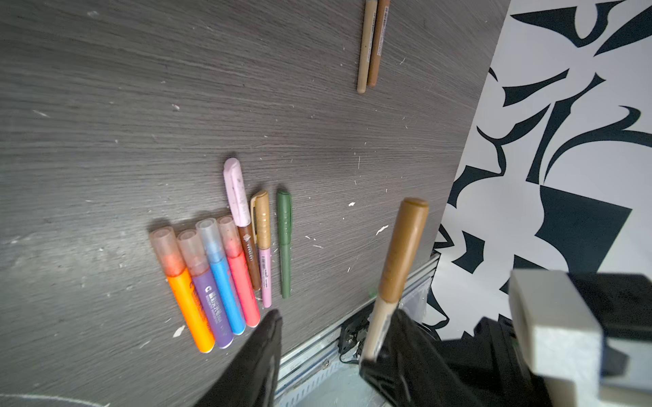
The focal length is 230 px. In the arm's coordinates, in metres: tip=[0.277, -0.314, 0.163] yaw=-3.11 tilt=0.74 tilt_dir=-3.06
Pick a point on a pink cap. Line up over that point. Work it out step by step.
Pink cap: pixel (236, 194)
Spot straight below the gripper: (212, 200)
Offset right in the picture ≈ 0.016 m
Offset up in the picture ≈ 0.005 m
Picture right, in the arm's axes = (cos(yaw), sin(yaw)) = (cos(-3.11), sin(-3.11)) = (-1.000, -0.032)
Picture up, in the arm's axes = (-sin(yaw), cos(yaw)) = (0.032, -1.000)
Move = offset right · picture right + offset up · picture up = 0.016 · (-1.000, -0.032) + 0.005 · (0.032, -1.000) = (-0.016, -0.006) m
Goal = tip + move = (0.277, -0.314) + (-0.016, -0.006) = (0.261, -0.320) m
Distance to move = √((-0.016)² + (-0.006)²) = 0.017 m
Lined up already (within 0.02 m)? 0.017 < 0.02, so yes
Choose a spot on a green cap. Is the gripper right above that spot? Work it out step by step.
Green cap: pixel (284, 198)
Spot straight below the gripper: (212, 200)
Offset right in the picture ≈ 0.062 m
Offset up in the picture ≈ -0.014 m
Picture right, in the arm's axes = (cos(yaw), sin(yaw)) = (cos(-3.11), sin(-3.11)) = (-1.000, -0.032)
Picture up, in the arm's axes = (-sin(yaw), cos(yaw)) = (0.032, -1.000)
Move = offset right · picture right + offset up · picture up = 0.062 · (-1.000, -0.032) + (-0.014) · (0.032, -1.000) = (-0.062, 0.012) m
Goal = tip + move = (0.277, -0.314) + (-0.062, 0.012) = (0.215, -0.302) m
Distance to move = √((-0.062)² + 0.012²) = 0.063 m
Lined up (within 0.02 m)? 0.063 ≥ 0.02, so no
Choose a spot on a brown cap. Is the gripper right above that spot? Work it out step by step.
Brown cap: pixel (413, 211)
Spot straight below the gripper: (212, 200)
Offset right in the picture ≈ 0.042 m
Offset up in the picture ≈ 0.038 m (as if seen from straight overhead; perspective puts the point's pixel below the landing spot)
Picture right, in the arm's axes = (cos(yaw), sin(yaw)) = (cos(-3.11), sin(-3.11)) = (-1.000, -0.032)
Picture up, in the arm's axes = (-sin(yaw), cos(yaw)) = (0.032, -1.000)
Move = offset right · picture right + offset up · picture up = 0.042 · (-1.000, -0.032) + 0.038 · (0.032, -1.000) = (-0.041, -0.039) m
Goal = tip + move = (0.277, -0.314) + (-0.041, -0.039) = (0.236, -0.353) m
Distance to move = √((-0.041)² + (-0.039)²) = 0.057 m
Lined up (within 0.02 m)? 0.057 ≥ 0.02, so no
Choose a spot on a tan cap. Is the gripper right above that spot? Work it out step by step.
Tan cap: pixel (261, 198)
Spot straight below the gripper: (212, 200)
Offset right in the picture ≈ 0.038 m
Offset up in the picture ≈ -0.006 m
Picture right, in the arm's axes = (cos(yaw), sin(yaw)) = (cos(-3.11), sin(-3.11)) = (-1.000, -0.032)
Picture up, in the arm's axes = (-sin(yaw), cos(yaw)) = (0.032, -1.000)
Move = offset right · picture right + offset up · picture up = 0.038 · (-1.000, -0.032) + (-0.006) · (0.032, -1.000) = (-0.038, 0.005) m
Goal = tip + move = (0.277, -0.314) + (-0.038, 0.005) = (0.239, -0.309) m
Distance to move = √((-0.038)² + 0.005²) = 0.038 m
Lined up (within 0.02 m)? 0.038 ≥ 0.02, so no
